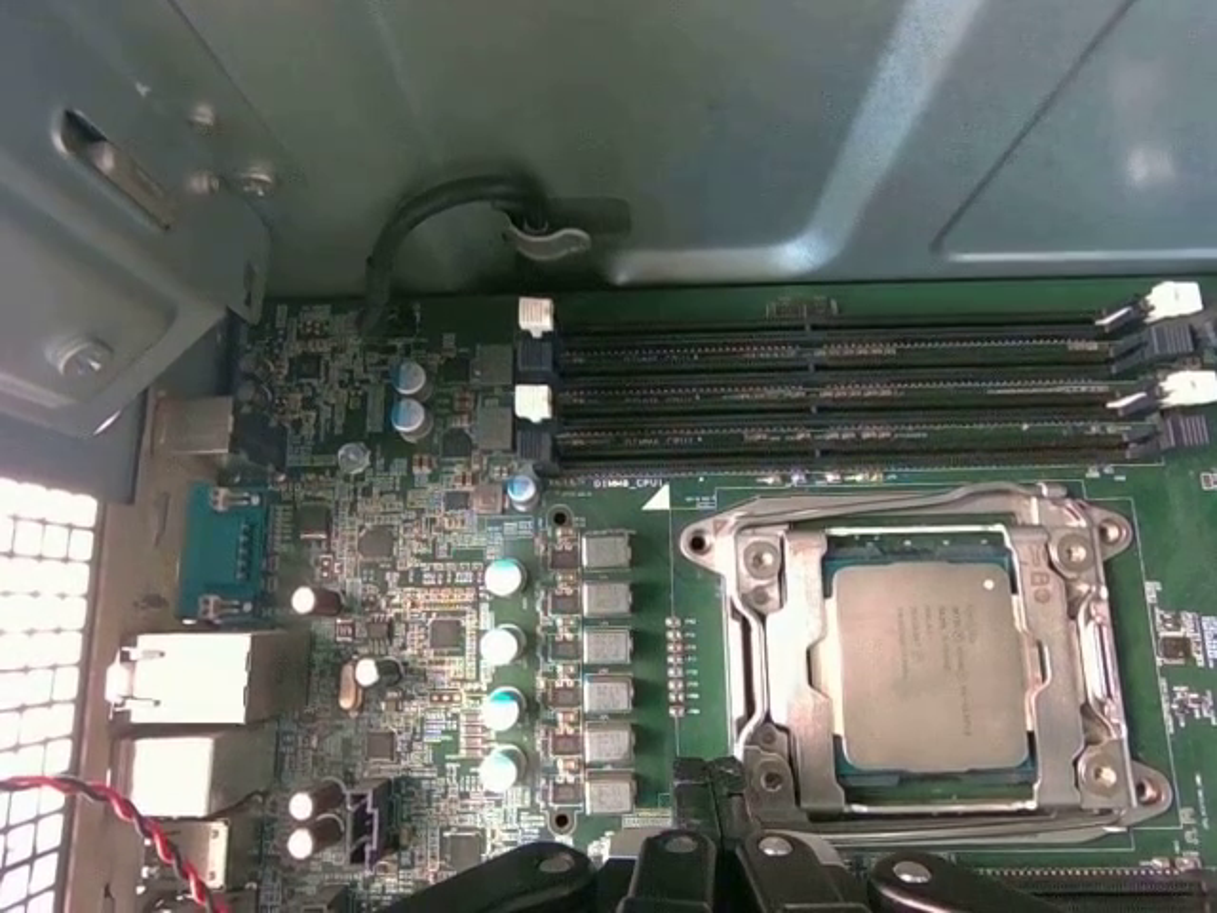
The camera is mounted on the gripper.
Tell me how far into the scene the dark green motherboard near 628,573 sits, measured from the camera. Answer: The dark green motherboard near 628,573 sits 17.2 centimeters from the camera.
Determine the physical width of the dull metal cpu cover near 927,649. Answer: The width across the dull metal cpu cover near 927,649 works out to 4.3 centimeters.
